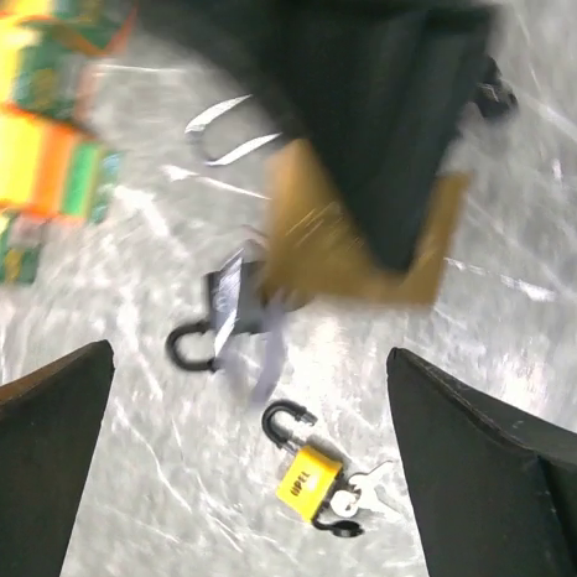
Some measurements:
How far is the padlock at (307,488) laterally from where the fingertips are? Right by 4 cm.
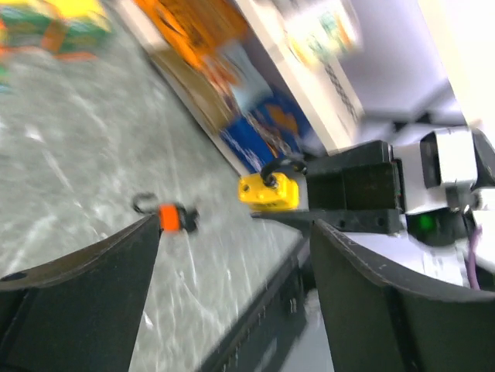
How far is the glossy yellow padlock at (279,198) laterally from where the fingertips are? Right by 3 cm.
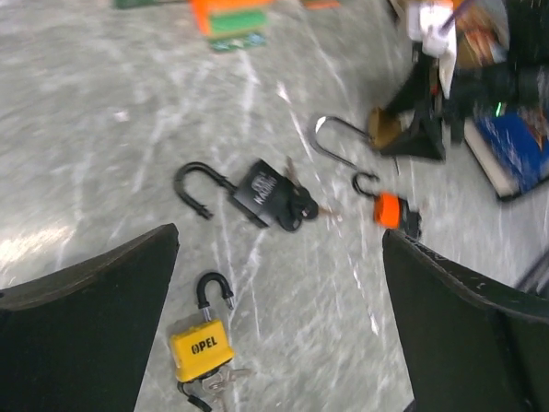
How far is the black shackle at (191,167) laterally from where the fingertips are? Left by 9 cm.
